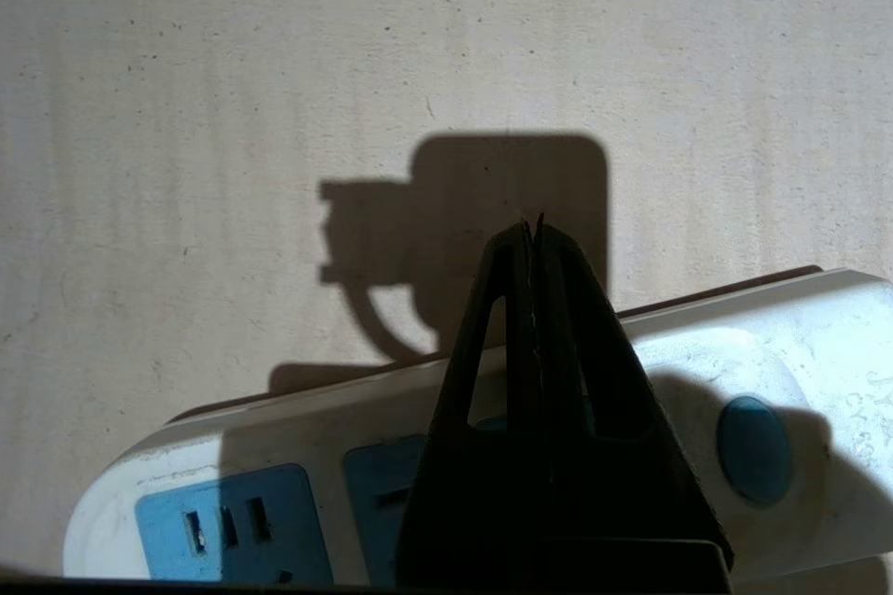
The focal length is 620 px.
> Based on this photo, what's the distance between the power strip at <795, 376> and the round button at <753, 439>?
14 mm
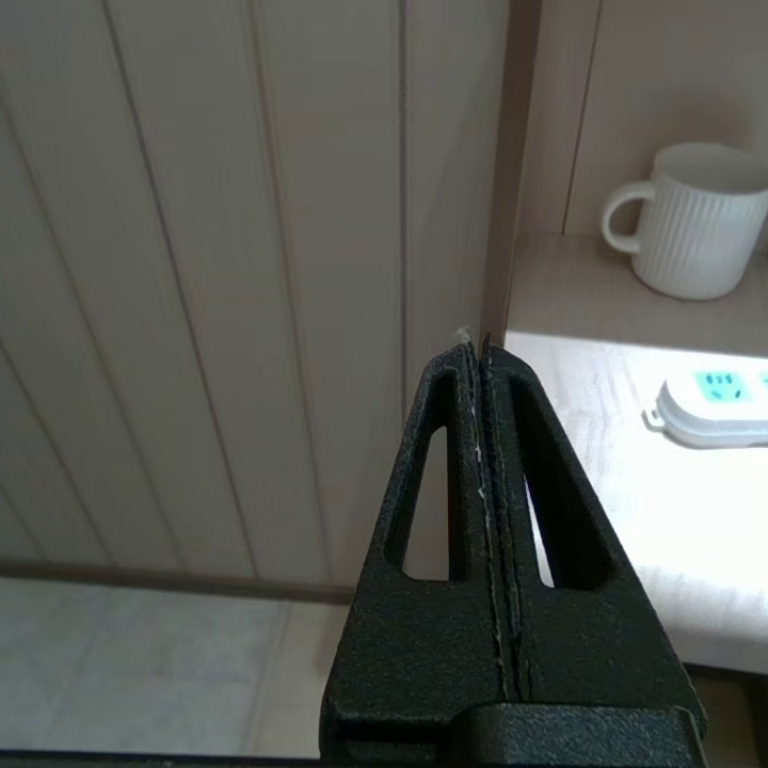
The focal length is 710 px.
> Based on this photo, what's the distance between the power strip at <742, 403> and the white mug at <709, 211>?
152 mm
